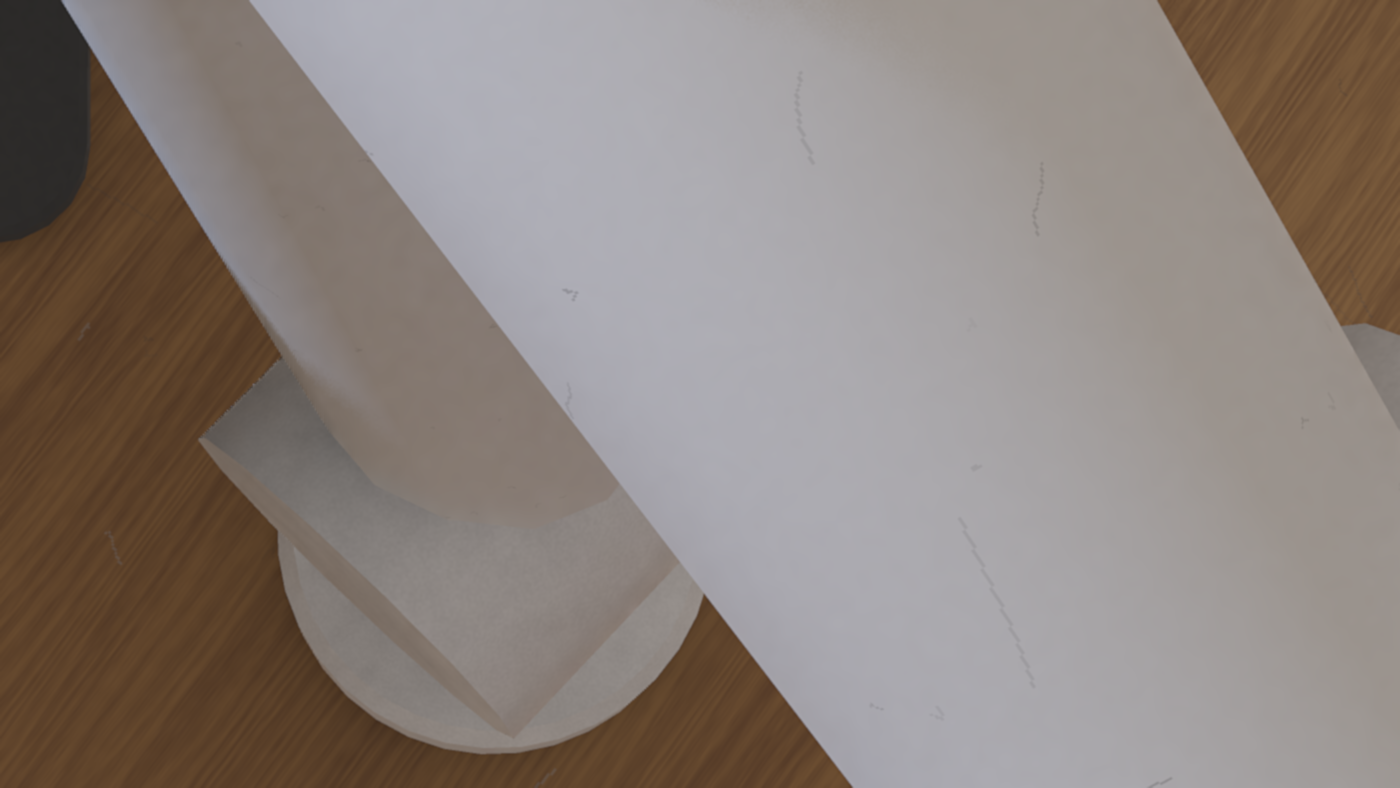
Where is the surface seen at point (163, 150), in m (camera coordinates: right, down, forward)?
(-0.071, -0.032, 0.359)

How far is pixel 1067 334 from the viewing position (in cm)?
21.8

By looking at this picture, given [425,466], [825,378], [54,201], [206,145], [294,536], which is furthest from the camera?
[54,201]

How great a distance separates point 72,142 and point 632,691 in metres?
0.20

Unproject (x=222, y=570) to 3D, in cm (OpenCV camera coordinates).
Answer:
(-12.3, 4.6, 70.3)

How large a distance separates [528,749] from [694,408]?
0.48 m

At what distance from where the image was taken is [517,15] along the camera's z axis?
7.79 inches

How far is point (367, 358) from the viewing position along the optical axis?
0.40m

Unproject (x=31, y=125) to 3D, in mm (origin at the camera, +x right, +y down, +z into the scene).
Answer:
(-174, -70, 709)

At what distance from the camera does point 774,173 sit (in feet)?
0.67

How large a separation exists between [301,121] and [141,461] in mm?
396

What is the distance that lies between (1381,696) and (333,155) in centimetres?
15.1

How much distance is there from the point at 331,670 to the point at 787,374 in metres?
0.47

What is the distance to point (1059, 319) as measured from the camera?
217 millimetres

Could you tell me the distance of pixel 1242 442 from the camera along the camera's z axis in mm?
229

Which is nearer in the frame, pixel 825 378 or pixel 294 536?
pixel 825 378

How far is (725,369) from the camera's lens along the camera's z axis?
0.22 meters

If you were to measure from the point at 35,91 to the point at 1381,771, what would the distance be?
0.53 meters

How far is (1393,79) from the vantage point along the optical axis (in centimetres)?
75.9

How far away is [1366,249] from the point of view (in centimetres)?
74.9

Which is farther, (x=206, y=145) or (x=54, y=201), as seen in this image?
(x=54, y=201)

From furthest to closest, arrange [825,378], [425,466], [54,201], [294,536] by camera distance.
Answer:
[54,201]
[294,536]
[425,466]
[825,378]

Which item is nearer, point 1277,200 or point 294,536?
point 294,536
